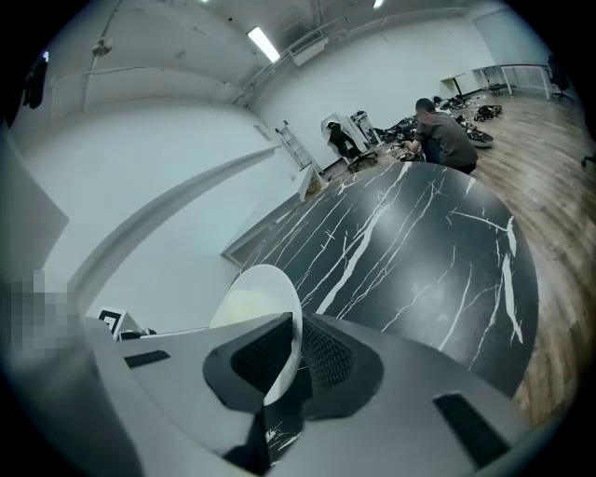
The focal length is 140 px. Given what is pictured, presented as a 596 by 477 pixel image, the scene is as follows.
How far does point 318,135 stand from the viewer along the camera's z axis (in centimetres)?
329.6

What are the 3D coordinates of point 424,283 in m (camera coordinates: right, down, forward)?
(0.147, 0.050, 0.128)

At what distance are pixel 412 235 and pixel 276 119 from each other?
4.582 metres

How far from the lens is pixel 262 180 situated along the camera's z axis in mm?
2320

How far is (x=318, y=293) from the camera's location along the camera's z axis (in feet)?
0.758

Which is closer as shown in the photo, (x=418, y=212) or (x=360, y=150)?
(x=418, y=212)

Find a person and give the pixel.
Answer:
(442, 134)

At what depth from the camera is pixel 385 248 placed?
7.88 inches

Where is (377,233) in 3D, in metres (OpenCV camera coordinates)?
(0.140, -0.013, 0.230)

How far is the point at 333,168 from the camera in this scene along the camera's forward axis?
3.576 metres

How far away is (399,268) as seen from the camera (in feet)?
0.533

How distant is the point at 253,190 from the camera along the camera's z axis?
2042 mm

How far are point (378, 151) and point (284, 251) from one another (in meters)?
3.103

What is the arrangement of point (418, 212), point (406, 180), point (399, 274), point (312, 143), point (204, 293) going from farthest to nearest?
1. point (312, 143)
2. point (204, 293)
3. point (406, 180)
4. point (418, 212)
5. point (399, 274)

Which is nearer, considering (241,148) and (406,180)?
(406,180)

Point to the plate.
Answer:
(255, 297)

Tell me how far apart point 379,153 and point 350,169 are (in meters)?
0.657

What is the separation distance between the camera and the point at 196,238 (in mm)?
1115

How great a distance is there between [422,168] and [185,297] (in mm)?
1439
